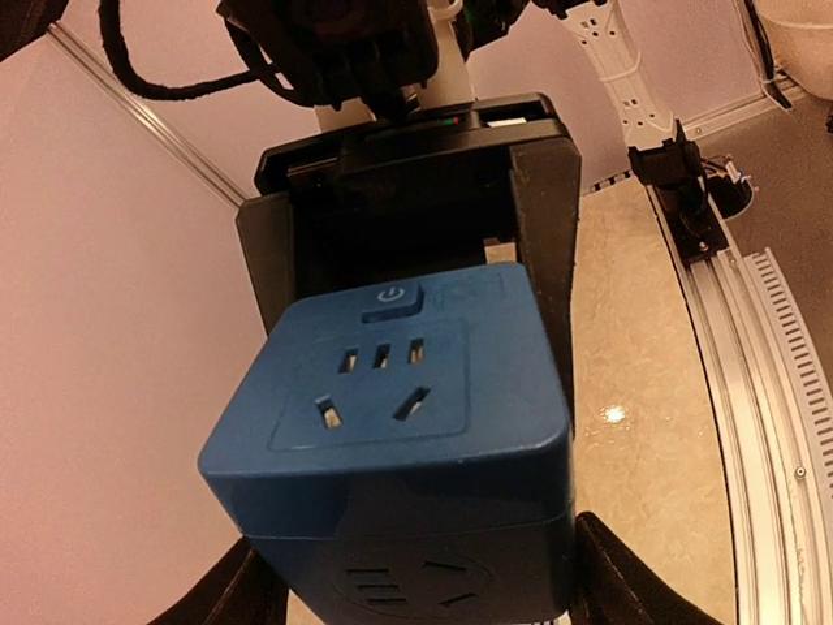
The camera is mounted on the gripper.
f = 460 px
- fingertip-to-small dark-blue button seen at [389, 298] distance: 5.4 centimetres.
- the blue cube plug seen at [391, 443] left-right offset from the fingertips: 0.5 centimetres to the left.
- required vertical fingertip shift to the blue cube plug seen at [391, 443], wrist frame: 4.4 centimetres up.
